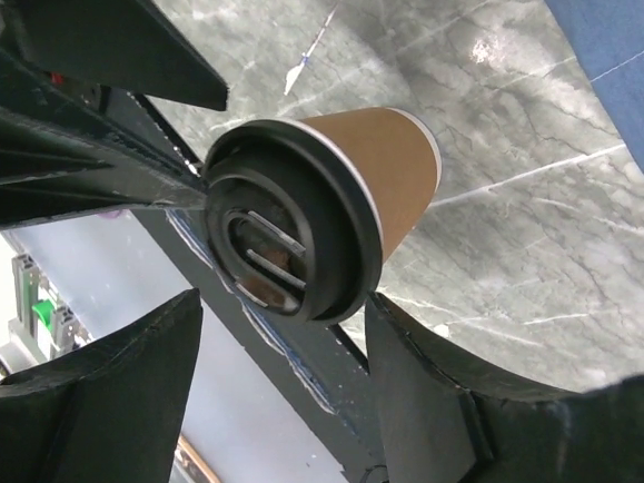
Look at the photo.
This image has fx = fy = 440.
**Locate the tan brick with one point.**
not in frame

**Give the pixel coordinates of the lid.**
<288, 238>

